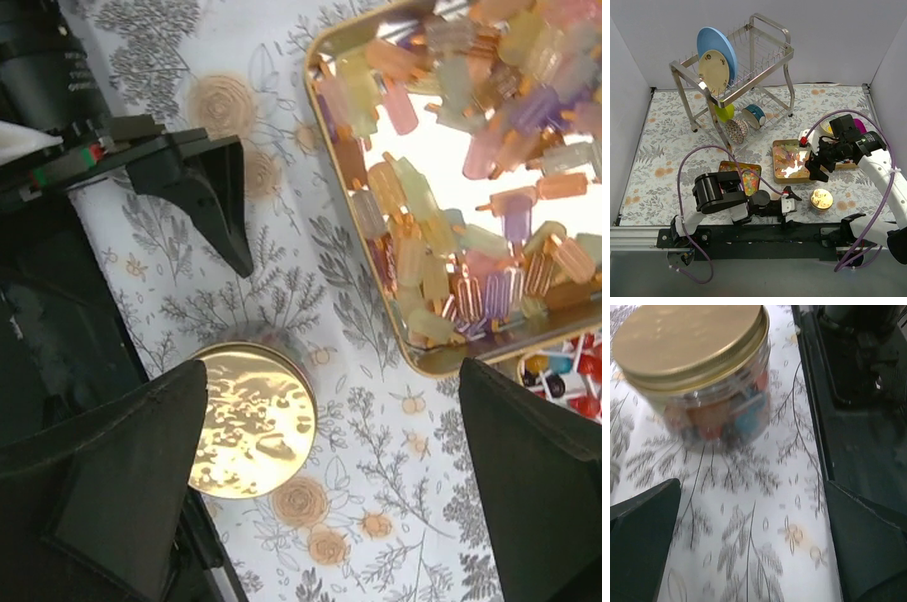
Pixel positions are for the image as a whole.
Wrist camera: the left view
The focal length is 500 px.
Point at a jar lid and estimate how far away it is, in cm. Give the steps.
Position in the image: (249, 418)
Edges: (250, 497), (258, 345)
Size in the image = √((258 − 250)² + (497 − 345)²) = 152 px
Actual size ≈ 8.2 cm
Depth = focal length × actual size / size in the image = 500 × 8.2 / 152 = 27.0 cm
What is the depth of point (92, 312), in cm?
32.4
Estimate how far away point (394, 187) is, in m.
0.285
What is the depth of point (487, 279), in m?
0.291
